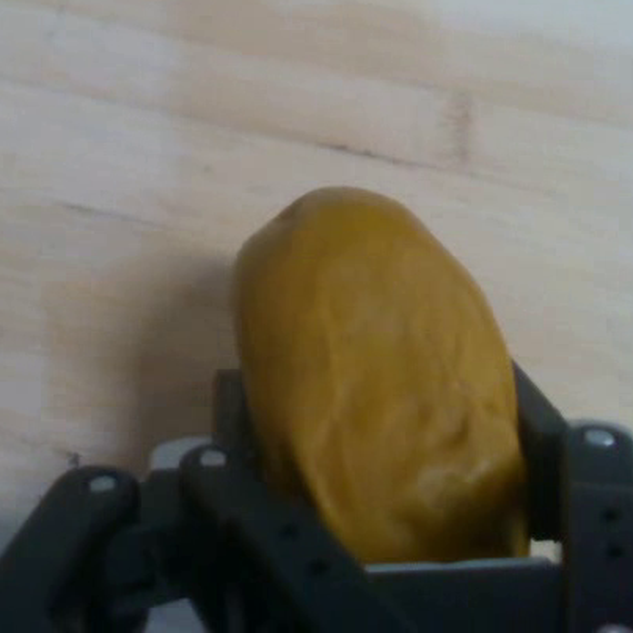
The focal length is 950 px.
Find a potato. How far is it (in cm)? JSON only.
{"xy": [380, 365], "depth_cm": 15.1}
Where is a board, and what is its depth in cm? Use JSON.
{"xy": [82, 117], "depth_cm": 25.0}
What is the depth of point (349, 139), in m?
0.26
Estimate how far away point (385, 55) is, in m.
0.27
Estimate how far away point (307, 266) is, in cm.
16.5
